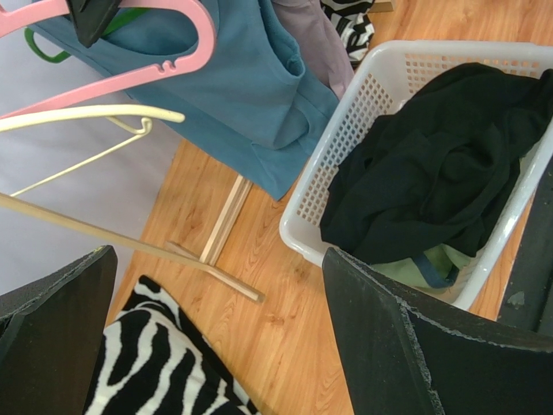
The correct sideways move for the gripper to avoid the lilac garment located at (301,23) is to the left.
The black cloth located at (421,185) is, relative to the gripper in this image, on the right.
